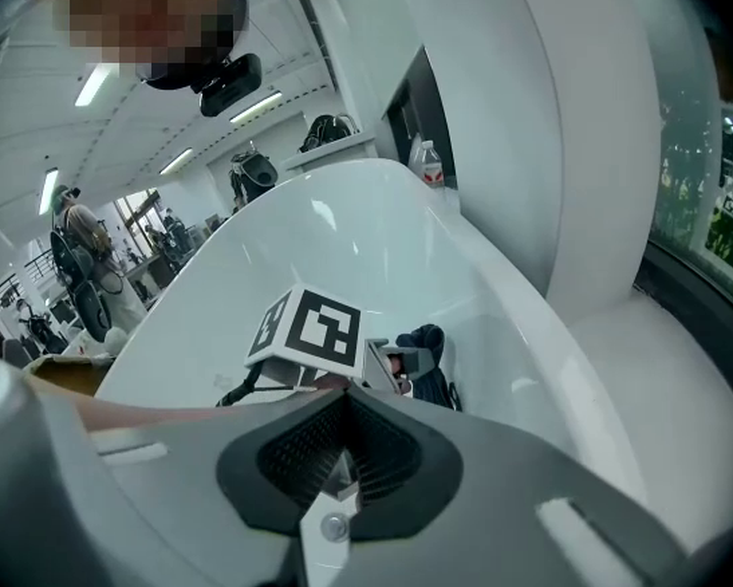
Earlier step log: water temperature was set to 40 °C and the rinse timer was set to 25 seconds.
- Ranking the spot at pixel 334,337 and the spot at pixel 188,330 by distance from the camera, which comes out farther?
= spot at pixel 188,330
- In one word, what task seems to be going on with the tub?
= Cleaning
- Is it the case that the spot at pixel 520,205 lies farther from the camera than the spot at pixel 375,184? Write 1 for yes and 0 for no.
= 0
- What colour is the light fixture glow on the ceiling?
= The ceiling lights glow white.
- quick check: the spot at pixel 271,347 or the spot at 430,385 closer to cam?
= spot at pixel 271,347
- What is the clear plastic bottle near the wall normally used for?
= Holding liquid
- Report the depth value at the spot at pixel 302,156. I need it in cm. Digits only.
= 85
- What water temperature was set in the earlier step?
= The water temperature was set to 40 °C.
